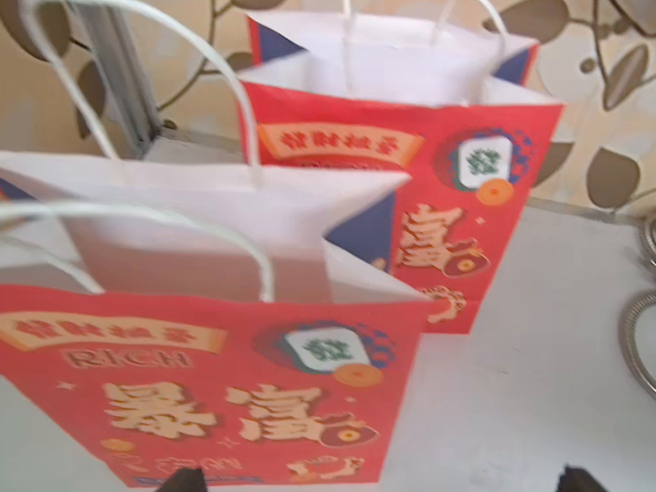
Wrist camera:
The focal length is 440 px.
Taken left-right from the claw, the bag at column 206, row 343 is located 8.1 centimeters to the left.
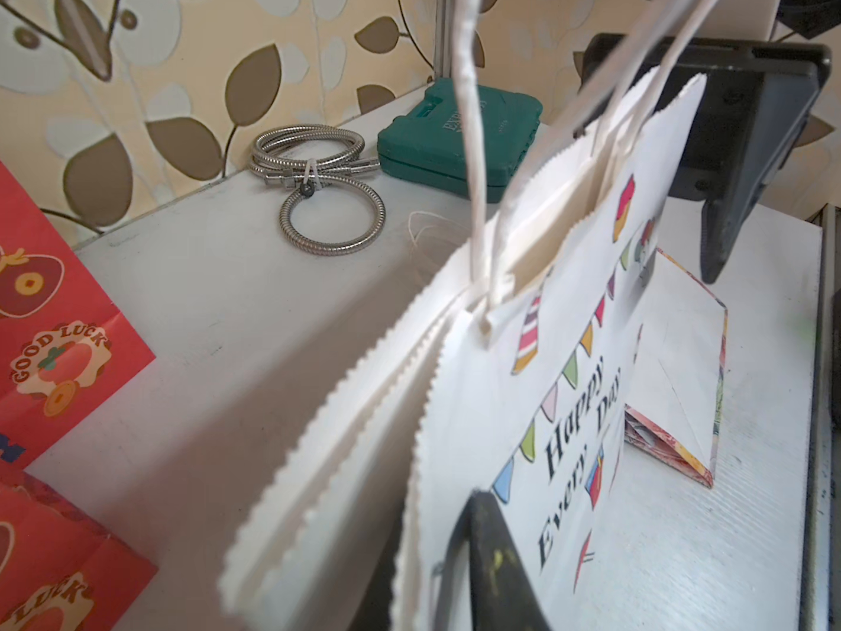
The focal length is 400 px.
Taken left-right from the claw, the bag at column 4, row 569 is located 19.5 centimeters to the left.
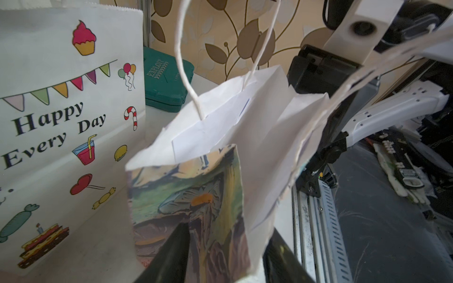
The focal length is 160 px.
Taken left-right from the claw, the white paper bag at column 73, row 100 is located 15.0 centimeters to the left.
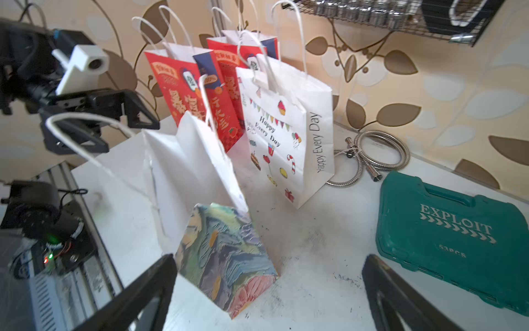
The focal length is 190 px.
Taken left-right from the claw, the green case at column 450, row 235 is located 33.5 centimeters to the right.
